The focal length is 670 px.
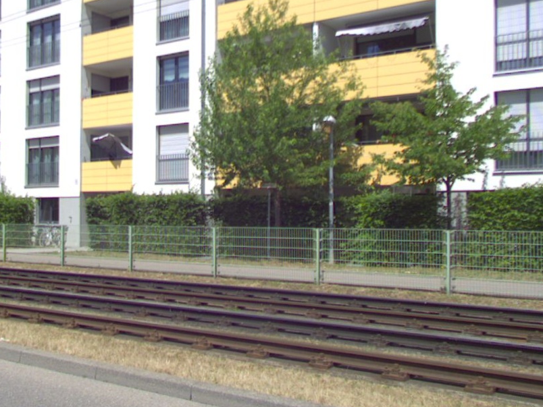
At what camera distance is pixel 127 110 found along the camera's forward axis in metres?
27.3

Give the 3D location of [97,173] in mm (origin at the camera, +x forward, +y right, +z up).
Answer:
(28123, -7456, 1272)

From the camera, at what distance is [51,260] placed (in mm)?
19778

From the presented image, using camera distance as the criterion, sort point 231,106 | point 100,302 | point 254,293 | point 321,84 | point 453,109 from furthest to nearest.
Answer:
point 231,106, point 321,84, point 453,109, point 254,293, point 100,302

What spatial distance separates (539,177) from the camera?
1979cm

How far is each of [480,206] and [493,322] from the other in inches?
348

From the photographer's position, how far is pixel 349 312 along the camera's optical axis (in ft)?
33.7

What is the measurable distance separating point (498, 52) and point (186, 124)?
1104cm

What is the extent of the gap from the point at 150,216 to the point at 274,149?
237 inches

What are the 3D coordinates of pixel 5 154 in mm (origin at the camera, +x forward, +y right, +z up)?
(31057, -12880, 2303)

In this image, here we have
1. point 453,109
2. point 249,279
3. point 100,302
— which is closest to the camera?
point 100,302

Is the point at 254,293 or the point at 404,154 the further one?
the point at 404,154

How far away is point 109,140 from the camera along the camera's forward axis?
90.9 ft

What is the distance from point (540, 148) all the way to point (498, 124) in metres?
2.00

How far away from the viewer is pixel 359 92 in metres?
22.4

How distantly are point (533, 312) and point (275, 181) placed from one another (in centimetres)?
980

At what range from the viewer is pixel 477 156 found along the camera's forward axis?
1842 cm

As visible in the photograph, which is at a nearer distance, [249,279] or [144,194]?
[249,279]

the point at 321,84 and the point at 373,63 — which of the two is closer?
the point at 321,84

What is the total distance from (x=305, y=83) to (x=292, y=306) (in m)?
9.91

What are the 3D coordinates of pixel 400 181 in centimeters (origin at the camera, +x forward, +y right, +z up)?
(2174, 384, 66)

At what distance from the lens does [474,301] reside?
39.5 feet

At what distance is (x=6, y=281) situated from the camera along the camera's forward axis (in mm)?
14166
